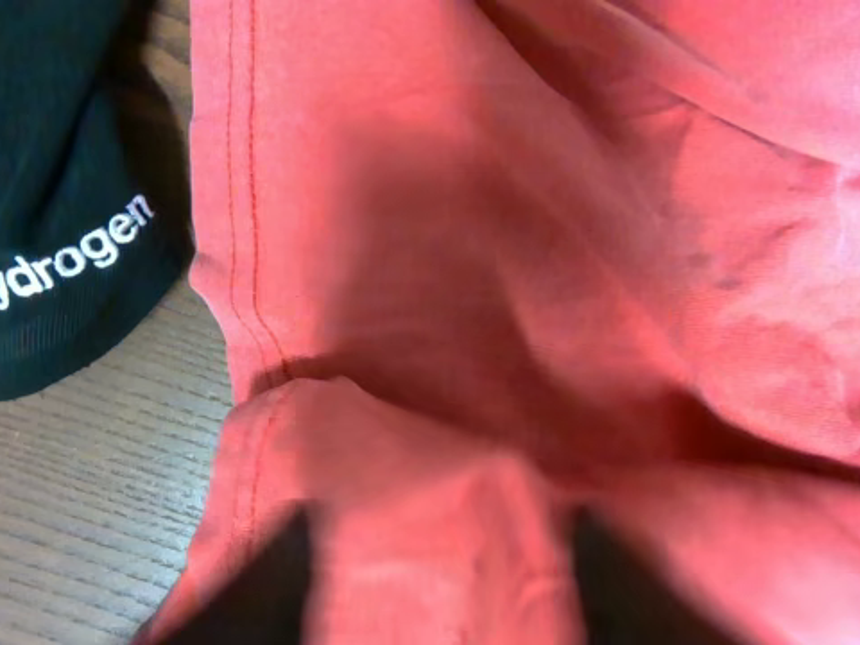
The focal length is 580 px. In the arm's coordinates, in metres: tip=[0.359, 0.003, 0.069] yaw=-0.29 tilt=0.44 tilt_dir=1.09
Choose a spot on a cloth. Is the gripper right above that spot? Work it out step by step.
Cloth: at (604, 267)
Going straight down, the gripper lands at: (421, 452)
Error right in the picture ≈ 0.053 m
Error up in the picture ≈ 0.048 m
Picture right, in the arm's axes = (cos(yaw), sin(yaw)) = (cos(-0.29), sin(-0.29)) = (0.958, -0.286)
Picture up, in the arm's axes = (-sin(yaw), cos(yaw)) = (0.286, 0.958)
Move = error right × picture right + error up × picture up = 0.053 × (0.958, -0.286) + 0.048 × (0.286, 0.958) = (0.065, 0.031) m
Target = tip + move = (0.359, 0.003) + (0.065, 0.031) = (0.424, 0.034) m
Length of the move = √(0.065² + 0.031²) = 0.072 m
Lined up (within 0.02 m)? 0.072 ≥ 0.02, so no
